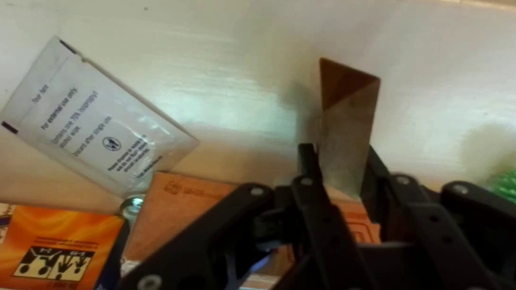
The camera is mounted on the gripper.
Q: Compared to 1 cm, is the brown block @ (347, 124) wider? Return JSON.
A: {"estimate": true}
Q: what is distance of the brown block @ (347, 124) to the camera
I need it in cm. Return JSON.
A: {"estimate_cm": 13.4}
